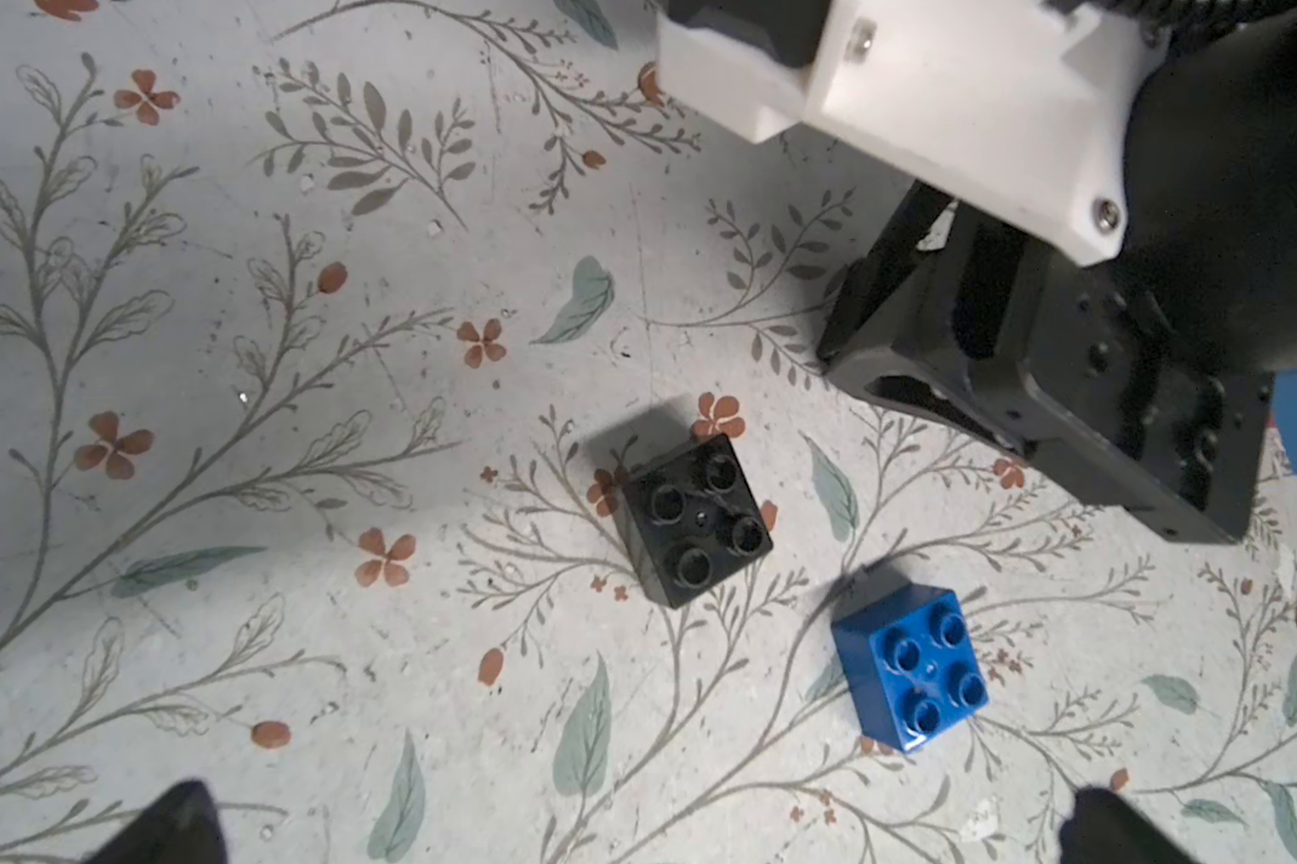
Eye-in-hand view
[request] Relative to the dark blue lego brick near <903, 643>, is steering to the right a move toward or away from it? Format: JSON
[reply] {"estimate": "toward"}
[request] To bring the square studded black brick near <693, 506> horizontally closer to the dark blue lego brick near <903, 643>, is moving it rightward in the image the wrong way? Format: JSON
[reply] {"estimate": "no"}
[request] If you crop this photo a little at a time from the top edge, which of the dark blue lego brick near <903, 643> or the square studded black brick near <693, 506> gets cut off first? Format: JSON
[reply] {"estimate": "the square studded black brick"}
